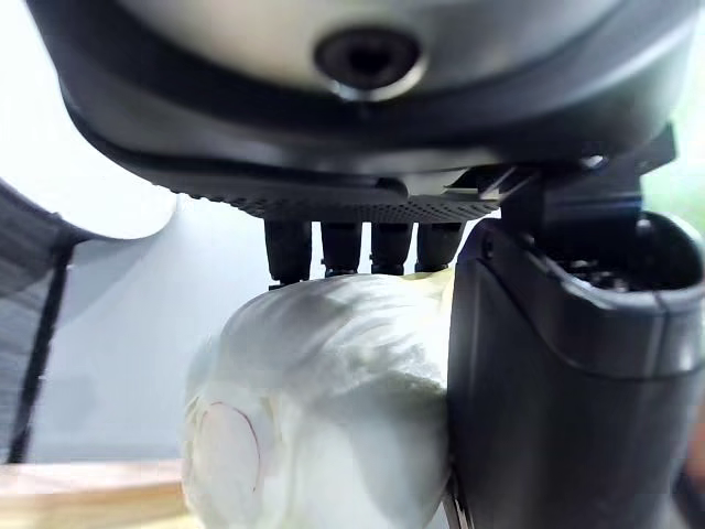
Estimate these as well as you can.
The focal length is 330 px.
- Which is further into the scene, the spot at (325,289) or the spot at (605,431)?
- the spot at (325,289)
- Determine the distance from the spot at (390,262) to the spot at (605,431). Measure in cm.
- 10.0 cm
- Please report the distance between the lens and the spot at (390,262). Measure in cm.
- 13.5 cm
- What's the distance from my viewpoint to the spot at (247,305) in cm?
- 10.6 cm
